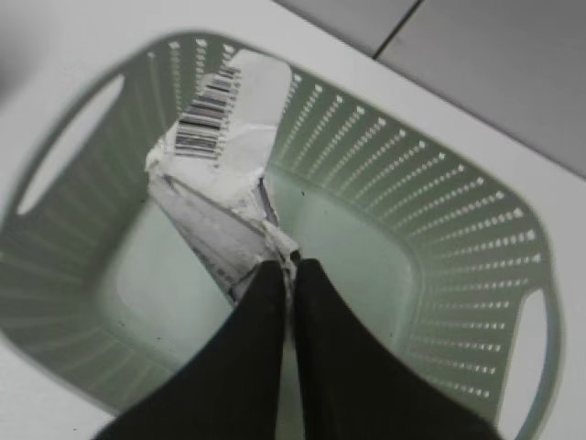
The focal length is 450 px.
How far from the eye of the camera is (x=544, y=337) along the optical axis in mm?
281

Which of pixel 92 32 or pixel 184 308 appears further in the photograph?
pixel 92 32

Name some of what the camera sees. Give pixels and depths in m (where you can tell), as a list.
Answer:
- basket (431, 267): 0.250 m
- crumpled paper (221, 174)

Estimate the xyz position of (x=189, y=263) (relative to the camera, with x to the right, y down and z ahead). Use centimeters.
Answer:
(-5.5, 3.2, 23.6)

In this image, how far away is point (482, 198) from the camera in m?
0.207

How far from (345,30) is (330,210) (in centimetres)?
12.3

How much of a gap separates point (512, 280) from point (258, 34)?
204 mm

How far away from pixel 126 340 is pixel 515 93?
0.899 feet

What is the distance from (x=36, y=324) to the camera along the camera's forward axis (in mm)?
171

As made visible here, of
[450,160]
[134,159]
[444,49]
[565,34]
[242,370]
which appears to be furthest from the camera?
[444,49]

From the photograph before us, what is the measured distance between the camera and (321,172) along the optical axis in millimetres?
250

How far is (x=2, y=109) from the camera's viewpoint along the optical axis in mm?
238

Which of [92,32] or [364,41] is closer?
[92,32]

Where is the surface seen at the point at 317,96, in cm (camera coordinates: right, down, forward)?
(1.0, -4.6, 19.2)

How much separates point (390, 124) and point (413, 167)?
0.102ft

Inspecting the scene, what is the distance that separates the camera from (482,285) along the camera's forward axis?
21.7 centimetres

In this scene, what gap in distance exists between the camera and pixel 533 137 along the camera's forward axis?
0.322 metres

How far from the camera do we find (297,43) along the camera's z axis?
11.48 inches
